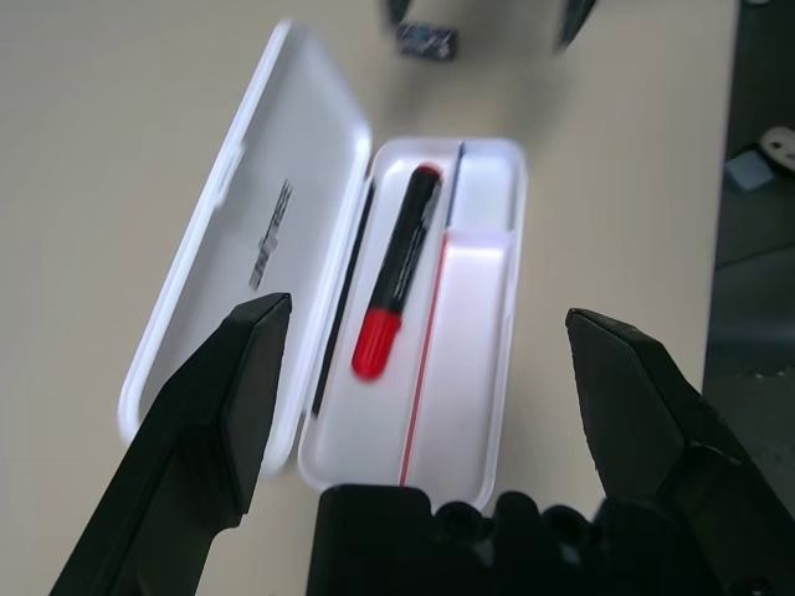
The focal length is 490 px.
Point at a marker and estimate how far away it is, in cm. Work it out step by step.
Pixel: (393, 284)
Endpoints: (382, 266), (412, 276)
Apparent span = sqrt((412 - 382)^2 + (276 - 266)^2) = 32 px
Physical span ≈ 1.6 cm
Depth = focal length * physical span / apparent span = 490 * 1.6 / 32 = 24.5 cm
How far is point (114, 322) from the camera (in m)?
0.285
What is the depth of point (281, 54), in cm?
21.7
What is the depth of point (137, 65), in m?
0.399
